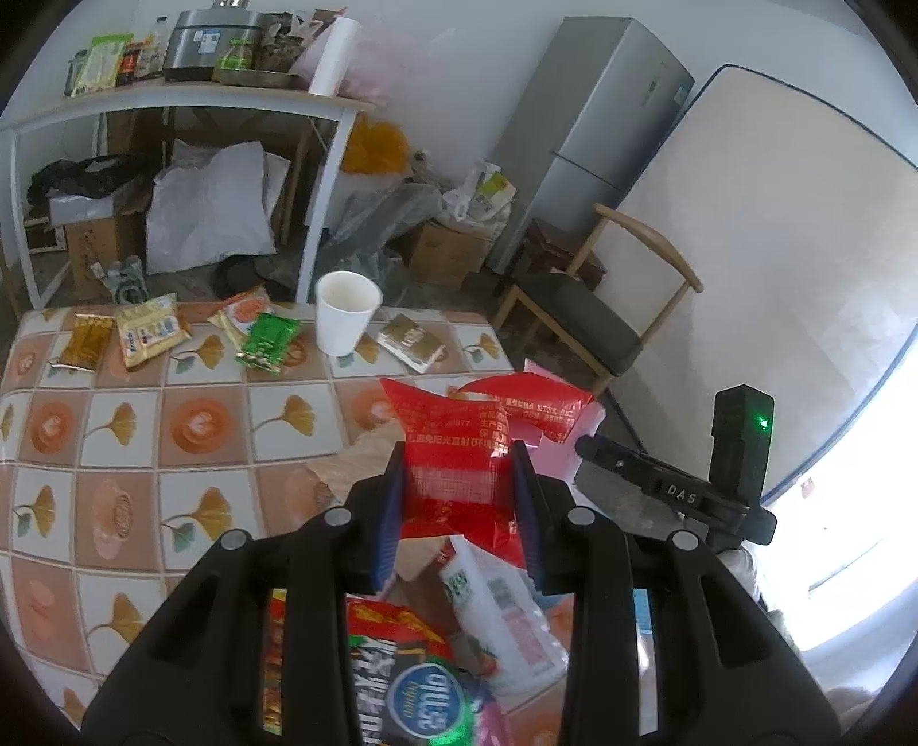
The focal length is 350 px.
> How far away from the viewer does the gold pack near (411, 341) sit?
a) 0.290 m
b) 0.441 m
b) 0.441 m
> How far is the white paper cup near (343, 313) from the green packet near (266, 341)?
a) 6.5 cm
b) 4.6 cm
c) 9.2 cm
c) 9.2 cm
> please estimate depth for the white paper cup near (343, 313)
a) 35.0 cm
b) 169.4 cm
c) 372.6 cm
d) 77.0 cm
a) 35.0 cm
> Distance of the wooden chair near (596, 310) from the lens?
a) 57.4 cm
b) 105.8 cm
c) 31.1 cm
b) 105.8 cm
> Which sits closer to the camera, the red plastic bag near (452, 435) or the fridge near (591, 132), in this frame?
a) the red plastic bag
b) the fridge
a) the red plastic bag
